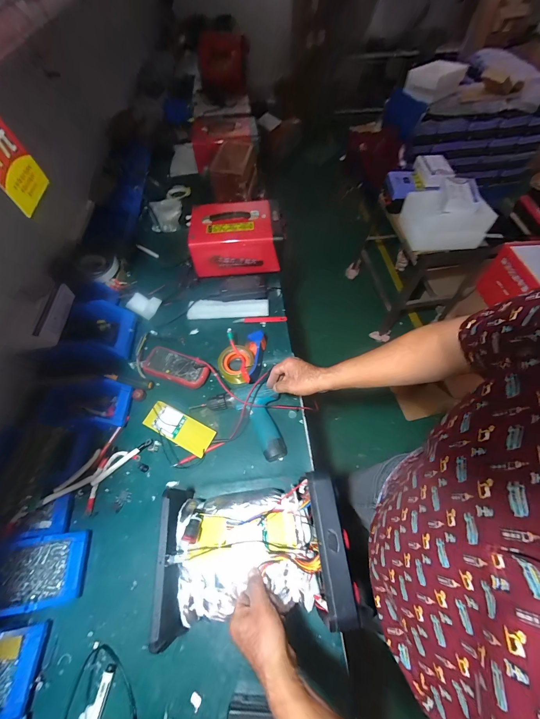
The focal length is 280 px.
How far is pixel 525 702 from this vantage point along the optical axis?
153 millimetres

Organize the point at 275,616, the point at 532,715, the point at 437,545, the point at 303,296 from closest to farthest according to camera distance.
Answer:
the point at 532,715 → the point at 437,545 → the point at 275,616 → the point at 303,296

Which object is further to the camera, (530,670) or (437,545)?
(437,545)

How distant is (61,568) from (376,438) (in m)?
1.326

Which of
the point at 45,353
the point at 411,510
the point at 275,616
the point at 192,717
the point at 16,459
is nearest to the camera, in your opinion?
the point at 411,510

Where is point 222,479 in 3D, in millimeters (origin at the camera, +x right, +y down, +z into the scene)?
(-113, 284, 658)

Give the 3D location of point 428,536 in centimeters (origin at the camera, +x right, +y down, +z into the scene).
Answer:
(14.6, 16.3, 25.7)

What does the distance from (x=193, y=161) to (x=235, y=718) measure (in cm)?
178.0

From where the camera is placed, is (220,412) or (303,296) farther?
(303,296)

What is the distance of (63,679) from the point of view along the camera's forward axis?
495 mm

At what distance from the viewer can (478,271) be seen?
5.993 ft

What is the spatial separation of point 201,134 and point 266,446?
4.390 feet

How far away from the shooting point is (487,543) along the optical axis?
190mm

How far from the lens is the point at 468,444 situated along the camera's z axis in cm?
22.9

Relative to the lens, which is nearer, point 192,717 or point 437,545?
point 437,545

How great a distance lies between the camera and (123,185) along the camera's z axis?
1.180 meters

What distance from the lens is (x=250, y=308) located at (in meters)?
0.890

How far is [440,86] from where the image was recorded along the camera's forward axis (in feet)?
6.166

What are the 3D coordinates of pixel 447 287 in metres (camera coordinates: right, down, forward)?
(1.228, -0.500, 1.923)

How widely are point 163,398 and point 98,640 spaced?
486mm

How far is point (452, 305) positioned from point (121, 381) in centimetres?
172.6

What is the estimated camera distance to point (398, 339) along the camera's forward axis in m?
0.448

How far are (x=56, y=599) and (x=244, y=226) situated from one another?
3.273 ft
